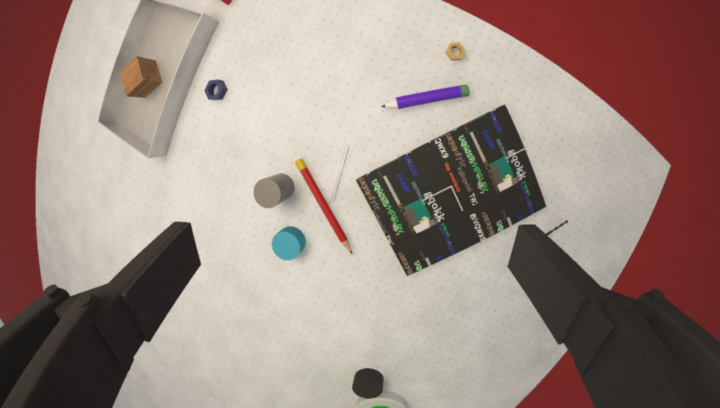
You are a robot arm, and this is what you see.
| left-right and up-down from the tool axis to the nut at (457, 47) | 0.116m right; 0.093m up |
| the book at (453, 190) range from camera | 0.337m |
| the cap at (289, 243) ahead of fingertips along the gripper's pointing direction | 0.233m |
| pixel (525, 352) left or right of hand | right |
